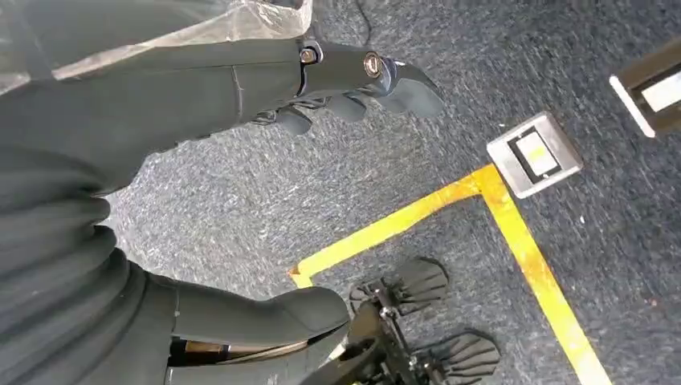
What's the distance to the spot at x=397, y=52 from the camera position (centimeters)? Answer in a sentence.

Seen from the camera, the spot at x=397, y=52 lies at a depth of 67.9 cm.

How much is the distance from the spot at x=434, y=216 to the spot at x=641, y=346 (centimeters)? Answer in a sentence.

A straight line from the spot at x=434, y=216 to the spot at x=641, y=346 would be 40.1 cm long.

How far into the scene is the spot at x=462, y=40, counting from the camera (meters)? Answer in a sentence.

Along the camera's viewing axis, the spot at x=462, y=40 is 0.627 m out.

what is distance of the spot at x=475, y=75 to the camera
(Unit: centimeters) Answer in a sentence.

The camera is separated from the spot at x=475, y=75 by 62.4 cm.

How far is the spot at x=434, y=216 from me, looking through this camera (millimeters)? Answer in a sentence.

From where the picture was taken, the spot at x=434, y=216 is about 692 mm away.

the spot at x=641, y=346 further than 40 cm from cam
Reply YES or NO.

YES

